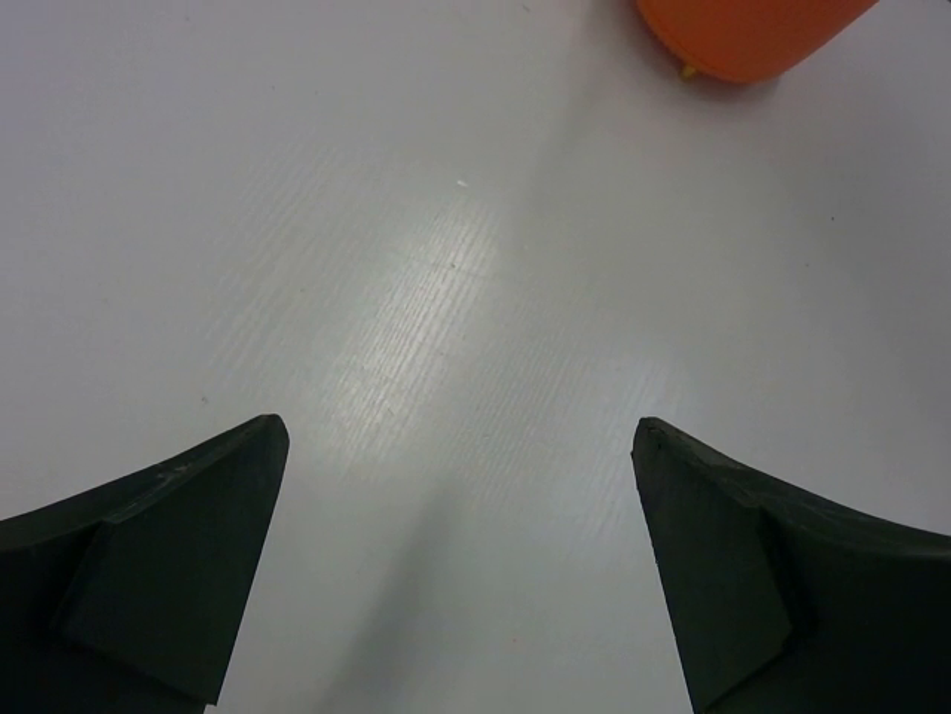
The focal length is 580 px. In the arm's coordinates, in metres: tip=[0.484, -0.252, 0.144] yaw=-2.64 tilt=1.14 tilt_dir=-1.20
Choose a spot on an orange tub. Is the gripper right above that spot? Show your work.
Orange tub: at (734, 40)
Spot straight below the gripper: (390, 463)
Error right in the image ≈ 0.180 m
Error up in the image ≈ 0.238 m
Image right, in the arm's axes = (cos(yaw), sin(yaw)) = (cos(-2.64), sin(-2.64)) = (-0.877, -0.481)
Image up, in the arm's axes = (-sin(yaw), cos(yaw)) = (0.481, -0.877)
Move = error right × image right + error up × image up = 0.180 × (-0.877, -0.481) + 0.238 × (0.481, -0.877) = (-0.043, -0.295) m
New position = tip + move = (0.484, -0.252) + (-0.043, -0.295) = (0.441, -0.547) m
Distance to move = √((-0.043)² + (-0.295)²) = 0.298 m
Lined up (within 0.02 m)? 0.298 ≥ 0.02, so no
